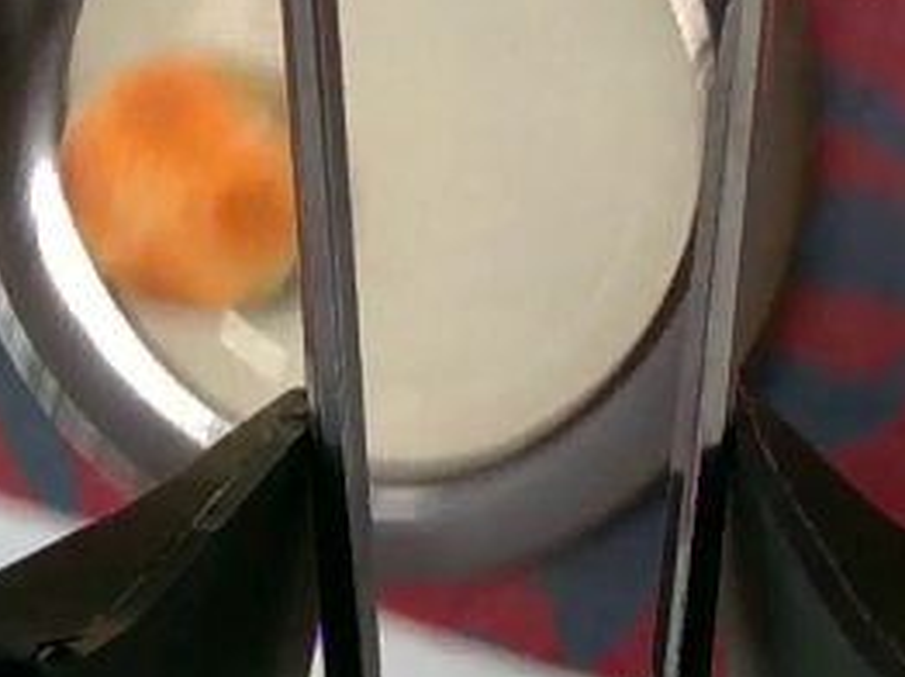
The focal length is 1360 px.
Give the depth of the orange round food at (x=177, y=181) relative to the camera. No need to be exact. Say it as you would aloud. thirty-two centimetres
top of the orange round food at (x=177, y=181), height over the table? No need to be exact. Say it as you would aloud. four centimetres
